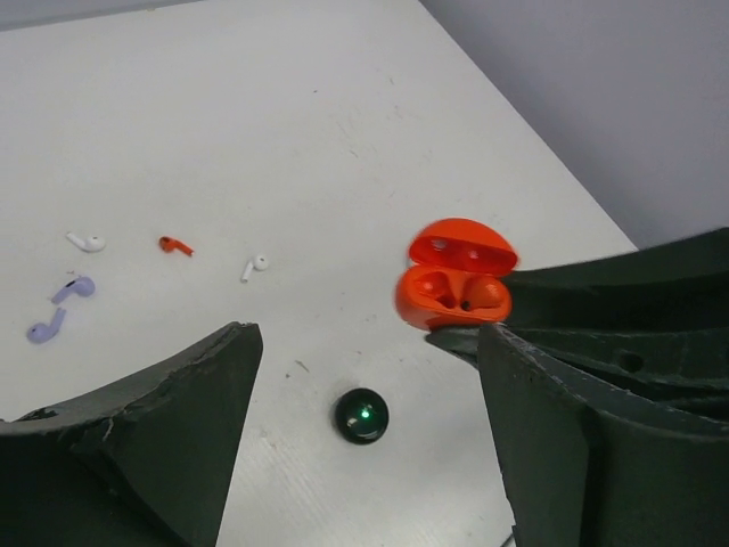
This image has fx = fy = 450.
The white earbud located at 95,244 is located 0.346 metres from the end effector's fingertips.
